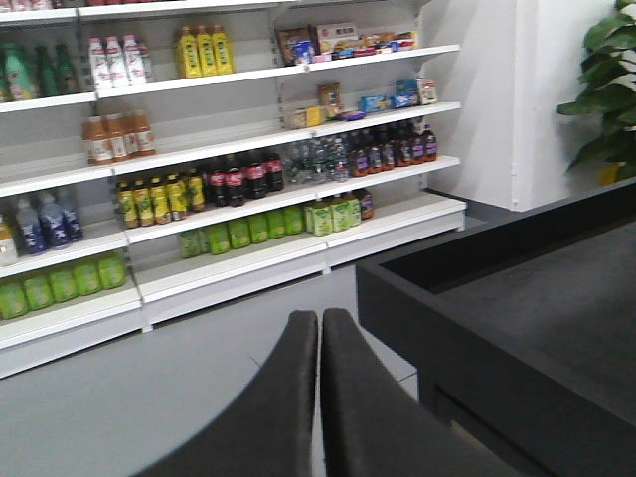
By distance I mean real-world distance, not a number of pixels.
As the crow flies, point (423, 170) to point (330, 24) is 0.90 metres.
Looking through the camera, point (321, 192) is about 2.41 metres away.
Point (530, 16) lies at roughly 2.35 metres from the camera.
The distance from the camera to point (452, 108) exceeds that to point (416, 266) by 1.95 metres.
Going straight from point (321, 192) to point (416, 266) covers 1.70 metres.
